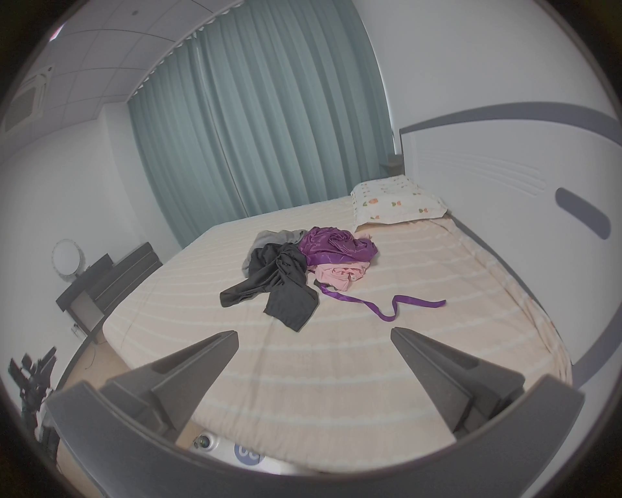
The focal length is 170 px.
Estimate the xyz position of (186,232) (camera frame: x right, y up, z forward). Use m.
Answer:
(-1.977, 0.271, 2.287)

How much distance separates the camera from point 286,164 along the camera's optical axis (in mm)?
1548

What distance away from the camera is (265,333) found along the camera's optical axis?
1.343ft

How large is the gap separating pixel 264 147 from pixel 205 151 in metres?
0.759

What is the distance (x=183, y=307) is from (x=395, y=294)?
0.787m

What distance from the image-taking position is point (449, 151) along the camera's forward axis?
51.2cm

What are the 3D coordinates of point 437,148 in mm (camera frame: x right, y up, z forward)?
(598, 472, 596)

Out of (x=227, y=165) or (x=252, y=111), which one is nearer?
(x=252, y=111)

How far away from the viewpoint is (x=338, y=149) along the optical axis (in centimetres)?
140.0

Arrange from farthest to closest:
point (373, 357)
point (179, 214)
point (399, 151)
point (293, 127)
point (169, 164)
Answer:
point (179, 214), point (169, 164), point (293, 127), point (399, 151), point (373, 357)

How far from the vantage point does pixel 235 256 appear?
86.8 cm

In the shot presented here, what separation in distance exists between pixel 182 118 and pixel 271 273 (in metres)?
2.283

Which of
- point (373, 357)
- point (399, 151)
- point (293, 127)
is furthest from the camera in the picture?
point (293, 127)

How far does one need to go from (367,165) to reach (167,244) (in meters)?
3.108

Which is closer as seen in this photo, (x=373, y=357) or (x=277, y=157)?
(x=373, y=357)

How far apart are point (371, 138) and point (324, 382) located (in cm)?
174.4

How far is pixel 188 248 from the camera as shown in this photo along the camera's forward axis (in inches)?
50.09

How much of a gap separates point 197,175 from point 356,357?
236.8 centimetres

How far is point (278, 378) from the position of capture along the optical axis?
0.297 m

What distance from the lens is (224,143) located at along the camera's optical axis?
1503 millimetres

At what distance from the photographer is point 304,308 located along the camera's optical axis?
437 millimetres

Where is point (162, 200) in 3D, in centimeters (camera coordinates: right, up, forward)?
(-233.8, 76.8, 204.8)
